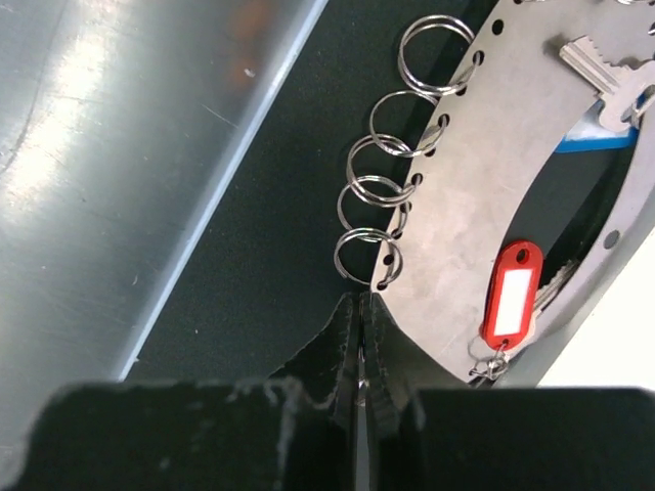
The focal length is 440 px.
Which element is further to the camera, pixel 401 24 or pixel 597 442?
pixel 401 24

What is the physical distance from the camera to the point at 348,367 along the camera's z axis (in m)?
0.085

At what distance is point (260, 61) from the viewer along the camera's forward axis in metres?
0.126

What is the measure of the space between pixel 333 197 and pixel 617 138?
0.112 m

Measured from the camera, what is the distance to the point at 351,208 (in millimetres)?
147

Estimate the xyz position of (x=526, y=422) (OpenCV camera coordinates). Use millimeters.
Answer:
(14, 13, 30)

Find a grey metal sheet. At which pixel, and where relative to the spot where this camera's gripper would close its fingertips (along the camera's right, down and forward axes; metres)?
[54, 154], offset (-0.084, -0.043, -0.025)

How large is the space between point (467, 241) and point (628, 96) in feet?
0.251

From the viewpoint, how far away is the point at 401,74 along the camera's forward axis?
0.440 feet

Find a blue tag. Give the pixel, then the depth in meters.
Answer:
(587, 139), 0.156 meters

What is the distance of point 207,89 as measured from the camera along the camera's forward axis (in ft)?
0.412

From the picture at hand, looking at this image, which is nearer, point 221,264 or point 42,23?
point 42,23

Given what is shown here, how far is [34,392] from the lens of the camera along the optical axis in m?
0.149

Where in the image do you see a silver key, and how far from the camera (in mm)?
[606,77], 141 mm

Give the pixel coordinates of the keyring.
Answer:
[525, 142]

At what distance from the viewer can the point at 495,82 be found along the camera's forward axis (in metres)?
0.137

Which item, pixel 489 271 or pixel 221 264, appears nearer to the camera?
pixel 221 264

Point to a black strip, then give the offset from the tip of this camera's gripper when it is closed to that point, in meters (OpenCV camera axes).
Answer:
(268, 206), offset (-0.030, -0.031, -0.007)

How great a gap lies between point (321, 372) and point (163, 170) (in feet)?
0.266

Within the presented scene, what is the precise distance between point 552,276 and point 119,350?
16.9 cm

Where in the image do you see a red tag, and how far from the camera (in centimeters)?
[510,295], 17.3 centimeters

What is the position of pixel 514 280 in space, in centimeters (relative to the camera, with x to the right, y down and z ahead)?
(7.5, 1.4, 17.1)

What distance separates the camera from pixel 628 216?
17.8cm
